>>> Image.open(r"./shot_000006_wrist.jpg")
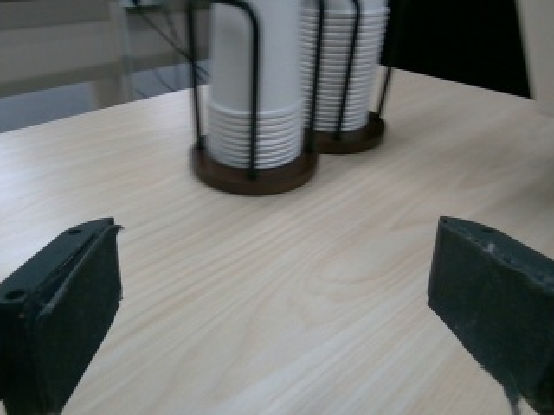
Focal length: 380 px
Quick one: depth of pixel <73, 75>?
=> Roughly 135.9 centimetres.
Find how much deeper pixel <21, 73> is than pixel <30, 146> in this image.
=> Roughly 91.0 centimetres.
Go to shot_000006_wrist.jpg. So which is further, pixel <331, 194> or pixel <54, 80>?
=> Pixel <54, 80>.
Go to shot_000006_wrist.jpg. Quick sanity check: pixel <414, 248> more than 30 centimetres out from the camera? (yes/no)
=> No.
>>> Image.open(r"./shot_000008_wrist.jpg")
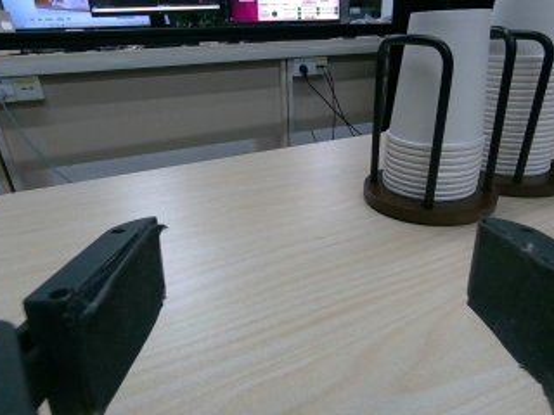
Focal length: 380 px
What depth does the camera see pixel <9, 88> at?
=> Roughly 128.5 centimetres.
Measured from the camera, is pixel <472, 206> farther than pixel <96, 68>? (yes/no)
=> No.
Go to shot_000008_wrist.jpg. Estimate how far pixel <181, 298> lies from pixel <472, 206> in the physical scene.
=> Roughly 21.5 centimetres.
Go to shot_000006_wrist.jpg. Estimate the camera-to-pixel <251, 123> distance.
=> Roughly 24.8 centimetres.
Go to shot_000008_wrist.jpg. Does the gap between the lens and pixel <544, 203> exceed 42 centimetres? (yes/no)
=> No.
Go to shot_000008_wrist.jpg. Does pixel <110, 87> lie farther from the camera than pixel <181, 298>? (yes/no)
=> Yes.
